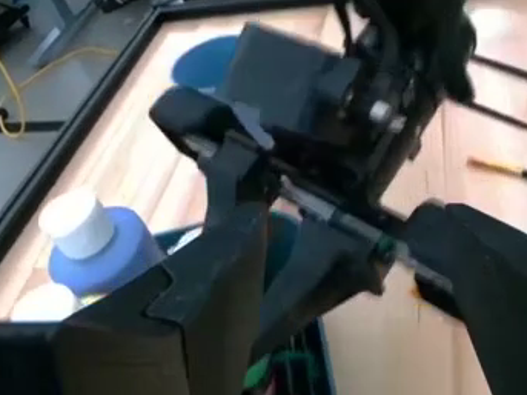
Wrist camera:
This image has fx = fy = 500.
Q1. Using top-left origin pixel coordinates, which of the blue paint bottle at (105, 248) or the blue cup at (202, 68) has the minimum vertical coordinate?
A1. The blue cup.

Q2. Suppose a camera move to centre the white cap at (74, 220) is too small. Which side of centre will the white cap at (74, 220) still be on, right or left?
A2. Left.

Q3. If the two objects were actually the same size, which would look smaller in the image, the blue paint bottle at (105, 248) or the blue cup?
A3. The blue cup.

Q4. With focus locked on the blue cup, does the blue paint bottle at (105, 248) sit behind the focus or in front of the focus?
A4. In front of the focus.

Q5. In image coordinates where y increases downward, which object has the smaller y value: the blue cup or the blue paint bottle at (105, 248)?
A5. The blue cup.

